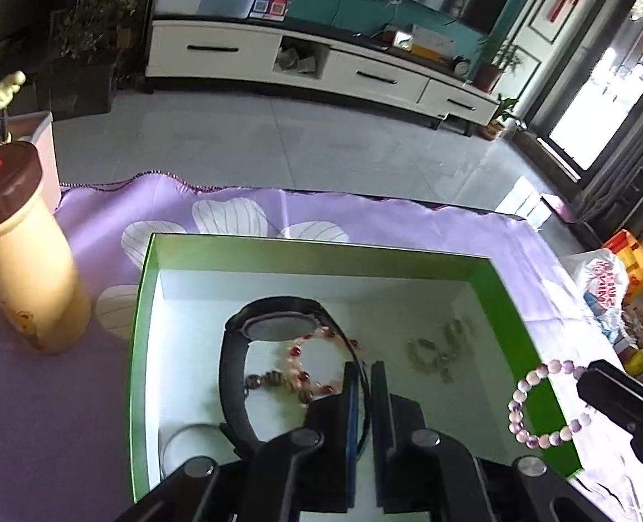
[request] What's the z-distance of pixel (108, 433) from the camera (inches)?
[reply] Approximately 6.7 inches.
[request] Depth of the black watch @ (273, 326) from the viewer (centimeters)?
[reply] The camera is 14.3 centimeters from the black watch @ (273, 326).
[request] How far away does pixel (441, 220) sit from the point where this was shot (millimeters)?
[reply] About 439 millimeters.
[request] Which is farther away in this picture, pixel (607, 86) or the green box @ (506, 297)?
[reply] Pixel (607, 86), I'd say.
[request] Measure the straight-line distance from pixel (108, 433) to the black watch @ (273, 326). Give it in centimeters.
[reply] Roughly 15.0 centimeters in a straight line.
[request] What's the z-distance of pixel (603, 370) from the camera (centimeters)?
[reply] Close to 12.2 centimeters.
